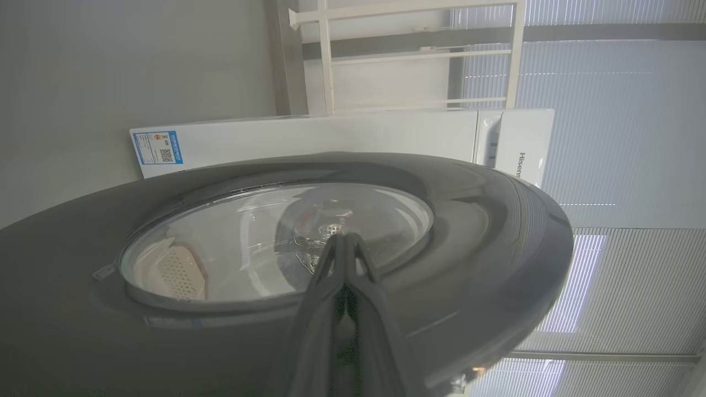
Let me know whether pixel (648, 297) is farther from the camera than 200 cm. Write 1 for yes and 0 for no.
0

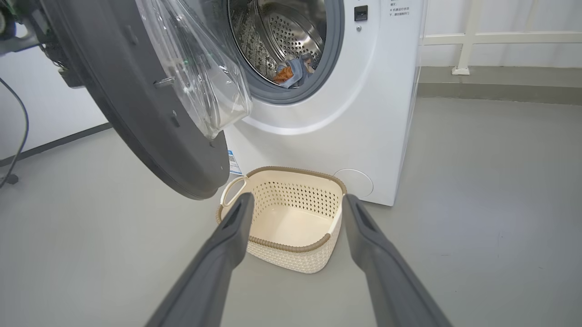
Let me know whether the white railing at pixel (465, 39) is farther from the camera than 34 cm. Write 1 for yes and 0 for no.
1

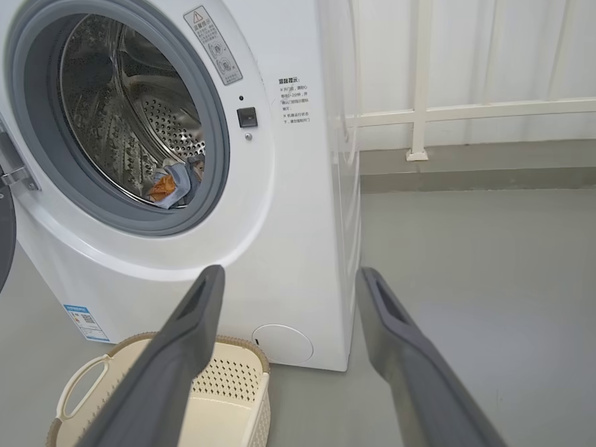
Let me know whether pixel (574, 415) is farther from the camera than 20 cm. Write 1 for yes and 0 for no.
1

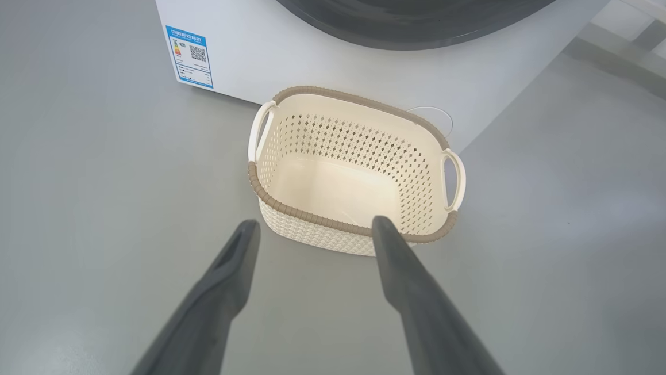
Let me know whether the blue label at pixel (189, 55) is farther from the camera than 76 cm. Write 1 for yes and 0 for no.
0

